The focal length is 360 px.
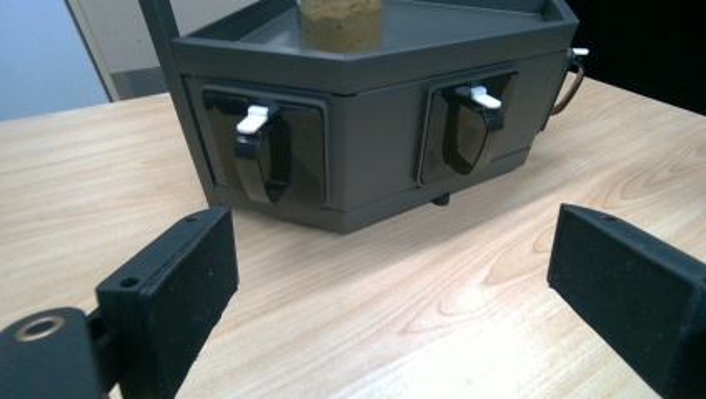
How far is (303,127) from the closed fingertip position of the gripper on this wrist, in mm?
101

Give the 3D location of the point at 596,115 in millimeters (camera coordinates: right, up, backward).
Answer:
(273, 95, -402)

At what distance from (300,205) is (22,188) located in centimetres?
24.4

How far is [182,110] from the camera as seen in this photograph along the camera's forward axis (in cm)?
21.6

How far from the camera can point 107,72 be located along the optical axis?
4.157 ft

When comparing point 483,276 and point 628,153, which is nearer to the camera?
point 483,276

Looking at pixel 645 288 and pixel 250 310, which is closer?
pixel 645 288

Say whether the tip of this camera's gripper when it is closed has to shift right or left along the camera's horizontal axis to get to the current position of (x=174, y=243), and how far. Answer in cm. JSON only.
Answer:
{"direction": "left", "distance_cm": 4.6}

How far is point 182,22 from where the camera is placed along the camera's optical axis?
1287 mm

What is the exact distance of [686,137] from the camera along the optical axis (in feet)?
1.182

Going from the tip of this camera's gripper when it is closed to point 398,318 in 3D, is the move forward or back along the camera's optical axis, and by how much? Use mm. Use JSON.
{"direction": "forward", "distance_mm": 85}

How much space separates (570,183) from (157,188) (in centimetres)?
34.0

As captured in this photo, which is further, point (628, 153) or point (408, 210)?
point (628, 153)

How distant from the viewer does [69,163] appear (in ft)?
1.066

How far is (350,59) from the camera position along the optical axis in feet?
0.581

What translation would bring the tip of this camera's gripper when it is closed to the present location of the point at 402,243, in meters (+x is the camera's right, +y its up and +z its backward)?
(0.023, -0.022, -0.130)

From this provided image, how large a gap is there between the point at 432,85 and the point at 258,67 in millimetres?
97

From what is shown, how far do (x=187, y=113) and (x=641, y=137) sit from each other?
418 millimetres

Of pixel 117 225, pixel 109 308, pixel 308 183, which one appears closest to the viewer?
pixel 109 308

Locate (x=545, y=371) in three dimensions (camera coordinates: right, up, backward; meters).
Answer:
(0.093, -0.084, -0.175)

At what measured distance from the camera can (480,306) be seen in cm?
20.4

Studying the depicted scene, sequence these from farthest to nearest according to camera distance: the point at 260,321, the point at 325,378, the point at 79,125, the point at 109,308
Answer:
the point at 79,125, the point at 260,321, the point at 325,378, the point at 109,308

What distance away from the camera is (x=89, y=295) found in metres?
0.210

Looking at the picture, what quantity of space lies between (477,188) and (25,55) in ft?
4.779

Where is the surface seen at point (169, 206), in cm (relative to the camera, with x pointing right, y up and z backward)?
(-14.1, -0.5, -27.6)

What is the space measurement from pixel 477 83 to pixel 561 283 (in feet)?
0.525

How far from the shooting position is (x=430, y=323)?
7.70 inches
